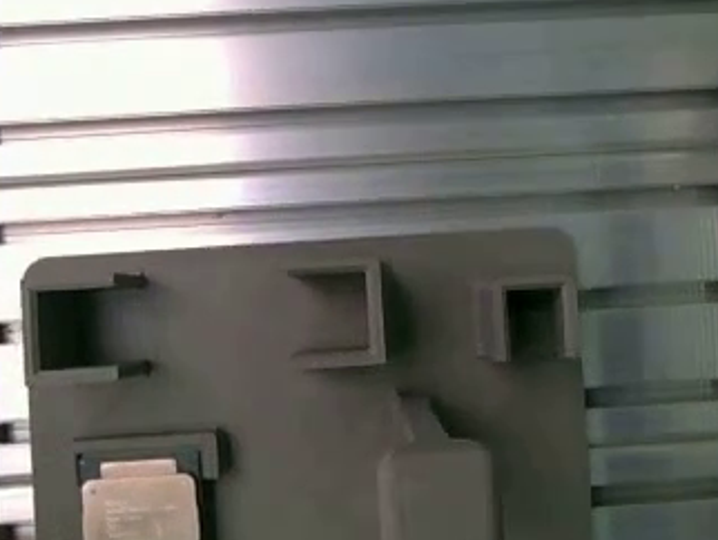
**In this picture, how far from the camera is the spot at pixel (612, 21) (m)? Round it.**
Close to 0.36 meters.

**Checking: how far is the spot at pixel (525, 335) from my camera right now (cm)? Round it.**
I'd say 34 centimeters.

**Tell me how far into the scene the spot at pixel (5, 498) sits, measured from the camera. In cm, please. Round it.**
That's 36 centimeters.

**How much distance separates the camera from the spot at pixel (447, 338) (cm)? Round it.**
35 centimeters, roughly.

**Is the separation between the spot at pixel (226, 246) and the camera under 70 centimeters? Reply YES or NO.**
YES

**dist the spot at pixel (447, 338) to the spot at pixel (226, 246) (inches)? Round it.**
Straight line: 4 inches.

